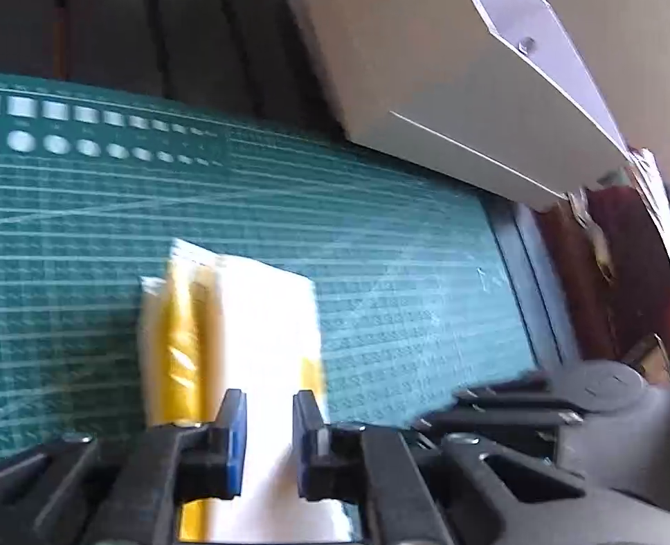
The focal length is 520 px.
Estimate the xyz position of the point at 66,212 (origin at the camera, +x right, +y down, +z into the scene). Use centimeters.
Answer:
(-10.6, -2.4, 18.5)

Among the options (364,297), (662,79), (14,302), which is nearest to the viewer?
(14,302)

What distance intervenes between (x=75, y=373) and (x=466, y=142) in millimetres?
275

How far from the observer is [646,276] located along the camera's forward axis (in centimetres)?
62.1

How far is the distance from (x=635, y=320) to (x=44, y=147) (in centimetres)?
72.7

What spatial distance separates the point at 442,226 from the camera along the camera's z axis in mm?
379

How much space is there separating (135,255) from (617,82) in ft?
3.590

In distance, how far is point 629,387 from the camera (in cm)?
19.7

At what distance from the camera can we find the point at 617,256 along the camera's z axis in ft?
2.187

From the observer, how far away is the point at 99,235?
19.2 cm

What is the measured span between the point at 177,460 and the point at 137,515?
0.022 metres

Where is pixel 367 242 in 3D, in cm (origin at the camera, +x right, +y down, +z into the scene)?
(1.9, -1.8, 30.9)

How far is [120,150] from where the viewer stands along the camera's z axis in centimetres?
21.4

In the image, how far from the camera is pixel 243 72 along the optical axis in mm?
299

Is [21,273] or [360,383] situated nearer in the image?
[21,273]

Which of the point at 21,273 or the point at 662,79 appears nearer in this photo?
the point at 21,273

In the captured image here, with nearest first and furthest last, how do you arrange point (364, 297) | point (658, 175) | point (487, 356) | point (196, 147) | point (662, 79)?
point (196, 147) < point (364, 297) < point (487, 356) < point (658, 175) < point (662, 79)

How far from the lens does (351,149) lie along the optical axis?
33.8 centimetres

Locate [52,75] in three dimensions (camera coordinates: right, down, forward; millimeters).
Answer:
(-131, -95, 204)

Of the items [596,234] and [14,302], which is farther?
[596,234]

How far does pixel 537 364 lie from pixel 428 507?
15.07 inches

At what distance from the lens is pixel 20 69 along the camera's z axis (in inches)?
7.57
